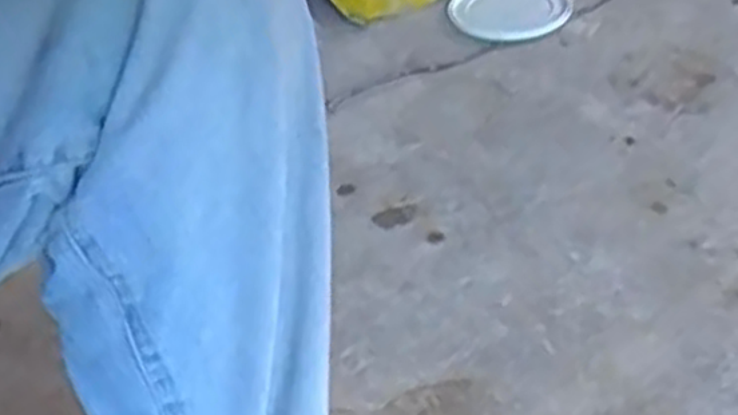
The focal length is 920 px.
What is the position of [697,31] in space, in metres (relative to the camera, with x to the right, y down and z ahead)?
(0.448, -0.240, 1.249)

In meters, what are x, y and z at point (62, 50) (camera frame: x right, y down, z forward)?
(-0.114, -0.058, 0.357)

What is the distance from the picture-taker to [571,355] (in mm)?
829

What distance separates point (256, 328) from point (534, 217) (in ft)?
1.965

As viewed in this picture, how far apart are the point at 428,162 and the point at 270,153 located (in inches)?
26.09

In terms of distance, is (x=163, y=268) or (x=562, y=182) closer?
(x=163, y=268)

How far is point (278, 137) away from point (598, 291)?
0.561m

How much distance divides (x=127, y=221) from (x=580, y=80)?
33.22 inches

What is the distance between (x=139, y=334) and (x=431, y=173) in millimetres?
660

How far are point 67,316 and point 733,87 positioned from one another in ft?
2.969

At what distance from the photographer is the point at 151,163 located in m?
0.388

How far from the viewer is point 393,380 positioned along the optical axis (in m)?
0.845

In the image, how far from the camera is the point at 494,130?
111.4cm

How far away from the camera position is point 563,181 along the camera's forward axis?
40.66 inches

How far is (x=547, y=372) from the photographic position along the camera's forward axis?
81.6 cm

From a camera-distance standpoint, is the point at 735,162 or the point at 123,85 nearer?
the point at 123,85

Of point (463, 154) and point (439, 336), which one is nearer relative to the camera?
point (439, 336)

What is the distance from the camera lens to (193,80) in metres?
0.379

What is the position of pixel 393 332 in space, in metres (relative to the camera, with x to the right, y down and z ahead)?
(0.024, 0.121, 0.888)

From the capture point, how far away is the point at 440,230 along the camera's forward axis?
973 mm

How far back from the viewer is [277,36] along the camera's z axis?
39.1cm

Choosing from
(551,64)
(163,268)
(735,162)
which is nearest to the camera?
(163,268)

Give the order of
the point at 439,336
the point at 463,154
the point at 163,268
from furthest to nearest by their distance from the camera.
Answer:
the point at 463,154 → the point at 439,336 → the point at 163,268
